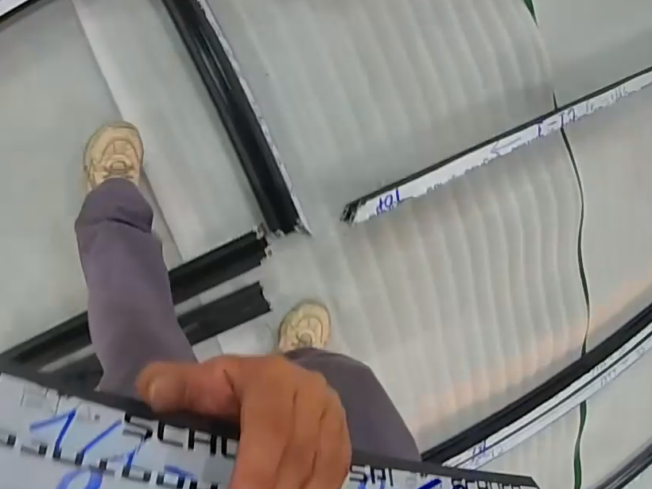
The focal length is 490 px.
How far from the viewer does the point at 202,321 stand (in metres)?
1.071

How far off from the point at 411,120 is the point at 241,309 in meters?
0.595

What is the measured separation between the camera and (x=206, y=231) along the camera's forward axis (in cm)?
104.8

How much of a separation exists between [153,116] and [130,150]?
0.117m

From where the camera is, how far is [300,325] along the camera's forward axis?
3.689 feet

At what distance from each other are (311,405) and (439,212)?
978 millimetres

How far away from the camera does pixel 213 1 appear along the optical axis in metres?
0.942

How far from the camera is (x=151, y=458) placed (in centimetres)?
22.0

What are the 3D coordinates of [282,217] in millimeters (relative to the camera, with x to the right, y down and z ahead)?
(-92, -58, 1046)

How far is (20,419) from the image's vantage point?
7.43 inches

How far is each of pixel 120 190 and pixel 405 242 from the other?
0.664 m

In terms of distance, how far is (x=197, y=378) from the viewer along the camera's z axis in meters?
0.255

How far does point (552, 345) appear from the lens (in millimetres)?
1423

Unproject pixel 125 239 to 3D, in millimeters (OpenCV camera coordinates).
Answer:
(-347, -12, 801)

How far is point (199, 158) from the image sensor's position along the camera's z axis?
3.278 ft

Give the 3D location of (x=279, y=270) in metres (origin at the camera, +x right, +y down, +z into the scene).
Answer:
(-0.107, 0.060, 1.108)
